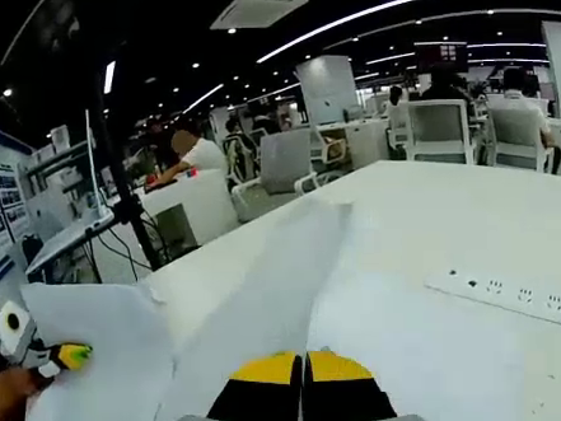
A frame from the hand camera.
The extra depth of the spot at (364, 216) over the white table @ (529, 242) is 0.250 meters.
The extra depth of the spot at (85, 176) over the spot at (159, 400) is 3.432 meters.
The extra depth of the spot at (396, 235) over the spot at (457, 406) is 0.282 meters.
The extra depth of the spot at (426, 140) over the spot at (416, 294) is 1.379 meters.
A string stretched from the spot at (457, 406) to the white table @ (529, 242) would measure 0.300 meters.
